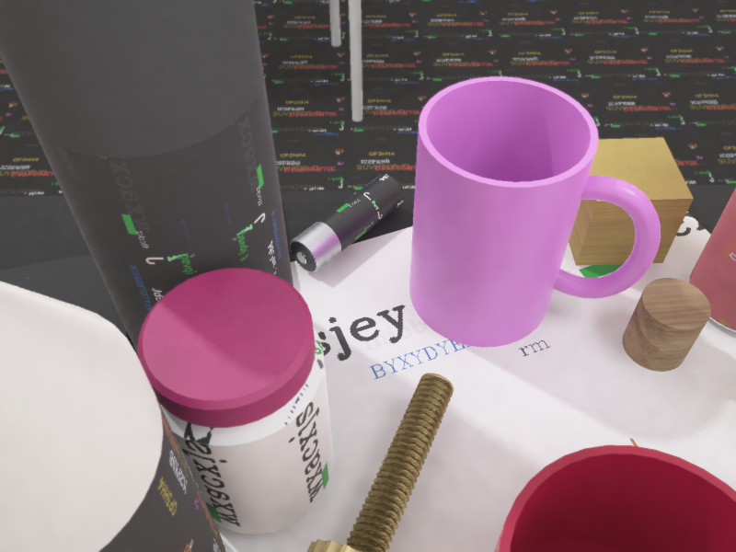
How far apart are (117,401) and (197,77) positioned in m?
0.09

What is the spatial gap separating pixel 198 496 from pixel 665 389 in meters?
0.22

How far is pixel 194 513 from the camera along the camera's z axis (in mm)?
209

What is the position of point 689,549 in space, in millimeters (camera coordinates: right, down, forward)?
(110, 94, 238)

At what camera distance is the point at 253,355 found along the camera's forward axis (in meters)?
0.21

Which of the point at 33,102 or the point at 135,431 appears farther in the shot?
the point at 33,102

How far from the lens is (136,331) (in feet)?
0.92

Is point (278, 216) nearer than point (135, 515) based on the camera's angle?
No

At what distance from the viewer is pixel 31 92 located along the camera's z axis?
0.19m

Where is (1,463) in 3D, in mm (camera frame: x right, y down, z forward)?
(-71, 36, 135)

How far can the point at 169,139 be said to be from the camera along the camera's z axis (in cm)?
20.1

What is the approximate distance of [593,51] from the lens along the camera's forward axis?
208.6 cm

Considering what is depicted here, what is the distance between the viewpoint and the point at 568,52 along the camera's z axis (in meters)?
2.08

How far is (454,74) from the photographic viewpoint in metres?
2.01

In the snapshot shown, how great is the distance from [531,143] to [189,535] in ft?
0.73

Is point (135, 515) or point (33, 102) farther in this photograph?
point (33, 102)

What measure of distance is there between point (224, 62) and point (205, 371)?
3.61 inches

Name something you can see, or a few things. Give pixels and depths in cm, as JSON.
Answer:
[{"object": "mug", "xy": [508, 227], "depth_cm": 27.6}, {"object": "bolt", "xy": [397, 470], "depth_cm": 27.2}]
